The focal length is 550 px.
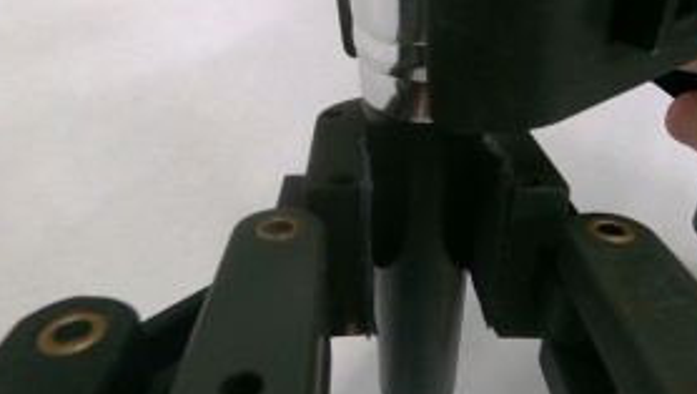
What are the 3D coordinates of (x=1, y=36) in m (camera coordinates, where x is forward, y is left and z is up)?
(0.199, 0.122, 0.057)

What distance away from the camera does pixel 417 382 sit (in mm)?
121

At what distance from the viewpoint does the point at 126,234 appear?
172 millimetres

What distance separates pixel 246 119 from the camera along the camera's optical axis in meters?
0.22

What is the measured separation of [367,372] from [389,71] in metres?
0.12

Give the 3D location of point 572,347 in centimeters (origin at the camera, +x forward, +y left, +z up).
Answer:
(7.9, -3.4, -2.3)

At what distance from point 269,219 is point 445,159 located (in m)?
0.03

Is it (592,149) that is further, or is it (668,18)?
(592,149)

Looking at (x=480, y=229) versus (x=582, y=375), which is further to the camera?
(x=480, y=229)

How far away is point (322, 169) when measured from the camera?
0.09 metres

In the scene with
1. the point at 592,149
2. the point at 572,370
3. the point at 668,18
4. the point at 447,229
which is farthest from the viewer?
the point at 592,149

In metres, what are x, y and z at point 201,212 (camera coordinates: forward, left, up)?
(0.187, 0.049, -0.005)

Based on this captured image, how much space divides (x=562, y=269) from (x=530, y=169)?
0.053ft

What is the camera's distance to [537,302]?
0.09 meters

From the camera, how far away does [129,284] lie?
0.16 m

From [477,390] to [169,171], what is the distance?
0.13 m

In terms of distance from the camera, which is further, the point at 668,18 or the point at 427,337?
the point at 427,337

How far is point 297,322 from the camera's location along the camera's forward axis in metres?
0.06

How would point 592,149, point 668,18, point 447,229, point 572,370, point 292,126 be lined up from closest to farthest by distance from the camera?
point 668,18, point 572,370, point 447,229, point 292,126, point 592,149

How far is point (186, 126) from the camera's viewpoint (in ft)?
0.68

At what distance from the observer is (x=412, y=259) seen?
100 mm

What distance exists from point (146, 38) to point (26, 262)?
109 millimetres
